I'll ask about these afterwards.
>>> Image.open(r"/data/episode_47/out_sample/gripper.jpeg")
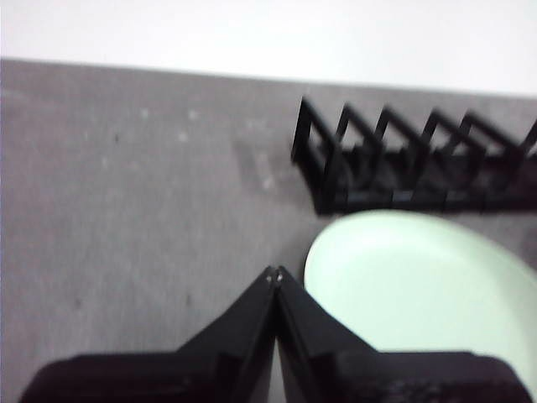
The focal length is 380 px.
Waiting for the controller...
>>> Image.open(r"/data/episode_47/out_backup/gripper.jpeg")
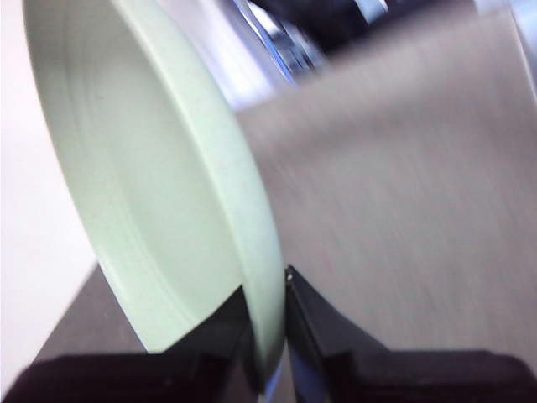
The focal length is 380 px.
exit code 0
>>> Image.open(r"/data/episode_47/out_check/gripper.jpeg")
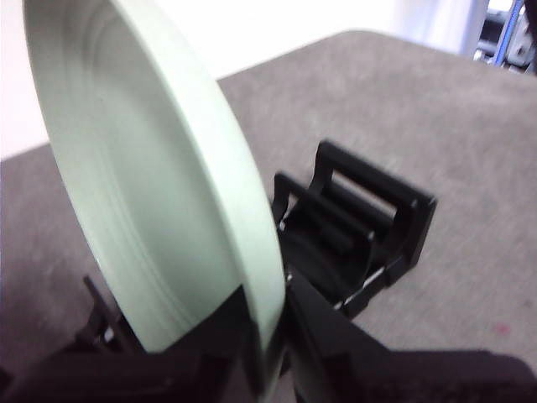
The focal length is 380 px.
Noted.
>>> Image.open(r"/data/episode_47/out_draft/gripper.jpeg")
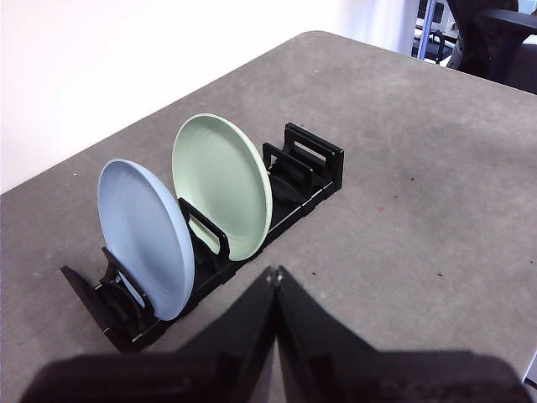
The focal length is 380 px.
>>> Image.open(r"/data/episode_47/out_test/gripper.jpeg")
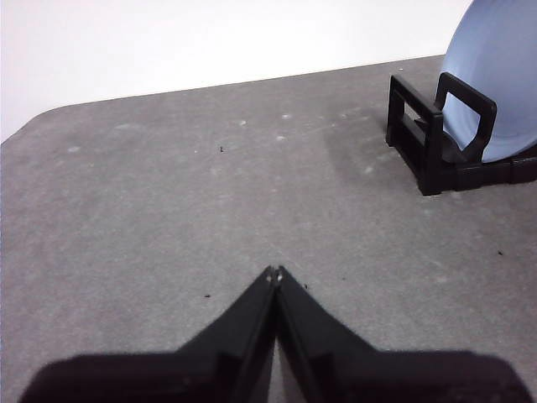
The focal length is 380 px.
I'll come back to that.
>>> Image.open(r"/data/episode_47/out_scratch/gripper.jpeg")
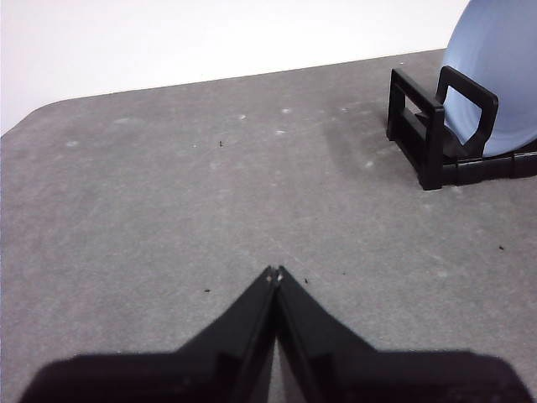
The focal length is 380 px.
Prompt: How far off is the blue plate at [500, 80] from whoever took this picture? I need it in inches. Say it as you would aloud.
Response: Fifteen inches

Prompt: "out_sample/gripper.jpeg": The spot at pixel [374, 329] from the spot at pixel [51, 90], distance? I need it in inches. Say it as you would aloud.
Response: Twenty inches

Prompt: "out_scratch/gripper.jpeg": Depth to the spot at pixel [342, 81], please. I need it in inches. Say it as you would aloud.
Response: Twenty-four inches

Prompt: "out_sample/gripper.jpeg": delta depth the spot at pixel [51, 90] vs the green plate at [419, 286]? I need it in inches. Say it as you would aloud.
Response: Nine inches

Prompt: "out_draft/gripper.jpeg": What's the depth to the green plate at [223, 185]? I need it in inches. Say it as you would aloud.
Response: Twenty-one inches

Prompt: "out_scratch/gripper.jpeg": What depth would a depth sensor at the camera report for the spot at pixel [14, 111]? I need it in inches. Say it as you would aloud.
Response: Twenty-eight inches

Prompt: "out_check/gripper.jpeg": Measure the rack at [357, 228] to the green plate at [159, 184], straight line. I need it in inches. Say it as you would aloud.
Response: Six inches

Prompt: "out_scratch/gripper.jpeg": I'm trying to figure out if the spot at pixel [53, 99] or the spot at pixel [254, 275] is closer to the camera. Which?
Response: The spot at pixel [254, 275]

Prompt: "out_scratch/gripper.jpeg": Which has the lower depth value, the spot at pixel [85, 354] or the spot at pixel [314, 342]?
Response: The spot at pixel [314, 342]

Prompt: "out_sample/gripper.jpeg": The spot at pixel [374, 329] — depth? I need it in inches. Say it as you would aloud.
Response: Eleven inches

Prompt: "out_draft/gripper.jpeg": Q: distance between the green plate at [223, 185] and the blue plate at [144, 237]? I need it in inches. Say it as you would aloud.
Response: Five inches

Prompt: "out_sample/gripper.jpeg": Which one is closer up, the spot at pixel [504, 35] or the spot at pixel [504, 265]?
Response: The spot at pixel [504, 265]

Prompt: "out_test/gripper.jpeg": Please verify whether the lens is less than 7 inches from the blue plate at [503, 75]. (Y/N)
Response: N

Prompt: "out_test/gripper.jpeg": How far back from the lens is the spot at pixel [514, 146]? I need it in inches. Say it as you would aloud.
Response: Thirteen inches

